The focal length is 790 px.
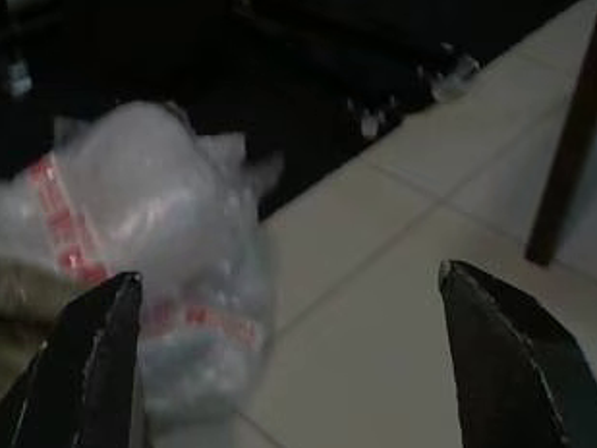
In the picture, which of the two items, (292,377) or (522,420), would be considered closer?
(522,420)

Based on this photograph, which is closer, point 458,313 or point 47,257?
point 458,313

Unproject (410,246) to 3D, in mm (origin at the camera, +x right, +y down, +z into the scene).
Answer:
(170, 34, 1232)

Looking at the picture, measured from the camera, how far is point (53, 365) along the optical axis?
0.285 ft

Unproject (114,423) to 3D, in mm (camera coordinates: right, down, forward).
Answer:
(-22, 24, 92)

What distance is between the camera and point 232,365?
3.342 feet

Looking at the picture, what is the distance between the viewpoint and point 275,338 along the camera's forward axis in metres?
1.10

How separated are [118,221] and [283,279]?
0.34 metres

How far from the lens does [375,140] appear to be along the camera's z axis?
55.63 inches

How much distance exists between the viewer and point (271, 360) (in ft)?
3.50

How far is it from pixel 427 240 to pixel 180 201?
46.9cm

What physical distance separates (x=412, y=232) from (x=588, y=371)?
46.26 inches

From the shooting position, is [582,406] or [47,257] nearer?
[582,406]

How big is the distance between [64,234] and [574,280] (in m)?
0.75

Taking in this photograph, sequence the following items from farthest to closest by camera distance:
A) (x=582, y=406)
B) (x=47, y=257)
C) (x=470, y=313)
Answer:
(x=47, y=257) > (x=470, y=313) > (x=582, y=406)

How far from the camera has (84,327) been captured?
0.308 feet

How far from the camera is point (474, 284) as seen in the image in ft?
0.35

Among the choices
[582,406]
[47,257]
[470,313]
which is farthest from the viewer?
[47,257]

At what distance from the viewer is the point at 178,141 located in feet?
3.20

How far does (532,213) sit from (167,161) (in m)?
0.64

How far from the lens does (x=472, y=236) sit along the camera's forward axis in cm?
125.7

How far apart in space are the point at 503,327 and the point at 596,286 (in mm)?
1192

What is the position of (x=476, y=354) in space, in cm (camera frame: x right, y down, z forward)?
(2.3, 1.7, 10.5)
